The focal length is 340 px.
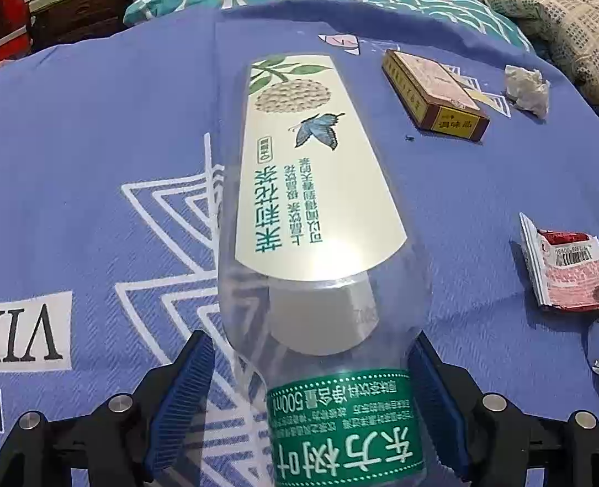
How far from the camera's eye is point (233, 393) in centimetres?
11.7

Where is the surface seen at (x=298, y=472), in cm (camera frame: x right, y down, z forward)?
(-0.1, 6.1, 7.5)

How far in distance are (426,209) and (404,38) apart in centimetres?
39.1

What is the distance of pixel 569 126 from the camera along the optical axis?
337mm

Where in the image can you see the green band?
[348,433]

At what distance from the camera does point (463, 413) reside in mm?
66

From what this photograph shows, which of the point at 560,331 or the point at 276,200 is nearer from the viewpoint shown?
the point at 276,200

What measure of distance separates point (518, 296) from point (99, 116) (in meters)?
0.309

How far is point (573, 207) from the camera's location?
216 mm

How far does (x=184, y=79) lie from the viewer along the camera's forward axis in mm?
254

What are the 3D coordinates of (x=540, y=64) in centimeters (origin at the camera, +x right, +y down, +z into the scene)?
(44.7, -34.2, 45.0)

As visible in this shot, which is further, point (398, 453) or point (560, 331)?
point (560, 331)

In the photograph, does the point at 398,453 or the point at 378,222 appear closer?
the point at 398,453

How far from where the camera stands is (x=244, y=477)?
0.327 feet

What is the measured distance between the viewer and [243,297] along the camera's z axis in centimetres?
9.6

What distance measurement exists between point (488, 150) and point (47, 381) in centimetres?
32.7

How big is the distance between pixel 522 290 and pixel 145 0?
0.699 meters

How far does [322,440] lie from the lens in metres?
0.077
